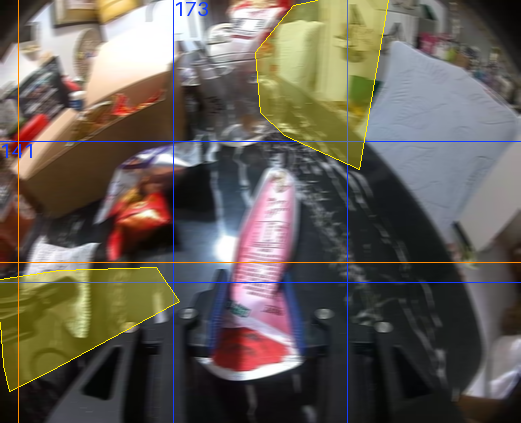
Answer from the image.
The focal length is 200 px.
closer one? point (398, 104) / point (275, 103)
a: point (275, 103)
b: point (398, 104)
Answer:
a
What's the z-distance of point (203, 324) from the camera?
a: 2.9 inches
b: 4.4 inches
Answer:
a
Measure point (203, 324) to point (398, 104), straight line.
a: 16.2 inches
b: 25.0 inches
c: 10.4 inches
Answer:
b
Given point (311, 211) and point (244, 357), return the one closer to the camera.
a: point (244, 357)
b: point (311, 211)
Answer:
a
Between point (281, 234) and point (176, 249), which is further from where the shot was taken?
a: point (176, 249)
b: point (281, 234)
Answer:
a
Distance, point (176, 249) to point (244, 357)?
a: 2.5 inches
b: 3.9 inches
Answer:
b
